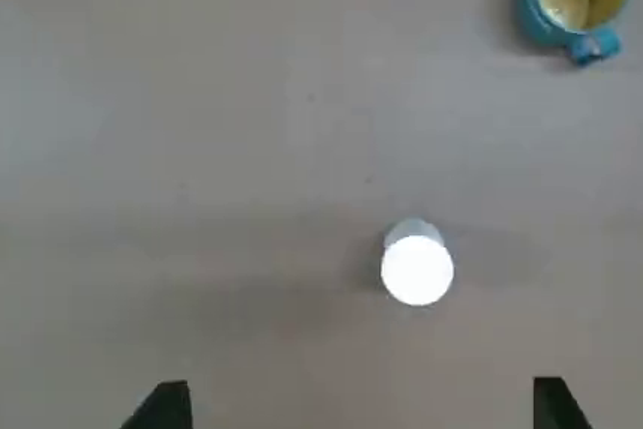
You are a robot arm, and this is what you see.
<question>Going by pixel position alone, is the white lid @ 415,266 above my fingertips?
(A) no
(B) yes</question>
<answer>(B) yes</answer>
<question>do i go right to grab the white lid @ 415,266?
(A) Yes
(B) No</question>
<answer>(A) Yes</answer>
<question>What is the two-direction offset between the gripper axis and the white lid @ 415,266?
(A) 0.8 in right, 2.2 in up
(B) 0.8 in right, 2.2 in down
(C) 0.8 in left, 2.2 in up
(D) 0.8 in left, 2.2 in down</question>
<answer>(B) 0.8 in right, 2.2 in down</answer>
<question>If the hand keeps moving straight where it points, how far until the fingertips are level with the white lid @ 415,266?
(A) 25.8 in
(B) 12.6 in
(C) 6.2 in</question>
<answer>(B) 12.6 in</answer>
